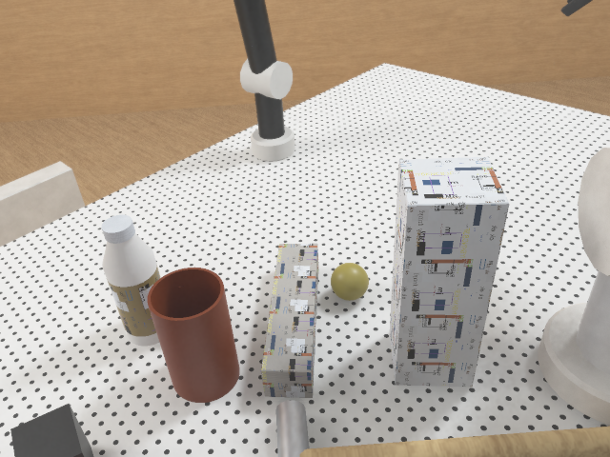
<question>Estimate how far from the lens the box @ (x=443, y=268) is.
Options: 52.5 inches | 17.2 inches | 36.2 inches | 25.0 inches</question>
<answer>17.2 inches</answer>
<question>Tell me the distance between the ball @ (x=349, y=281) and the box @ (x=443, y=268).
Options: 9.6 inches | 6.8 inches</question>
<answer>6.8 inches</answer>
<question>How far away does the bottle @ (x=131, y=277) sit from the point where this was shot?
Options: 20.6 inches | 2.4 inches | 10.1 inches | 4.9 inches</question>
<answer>20.6 inches</answer>
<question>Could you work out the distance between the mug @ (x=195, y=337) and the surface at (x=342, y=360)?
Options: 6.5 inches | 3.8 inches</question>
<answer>6.5 inches</answer>
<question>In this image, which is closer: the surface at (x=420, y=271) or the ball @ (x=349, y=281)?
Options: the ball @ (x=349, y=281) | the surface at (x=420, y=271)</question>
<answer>the surface at (x=420, y=271)</answer>
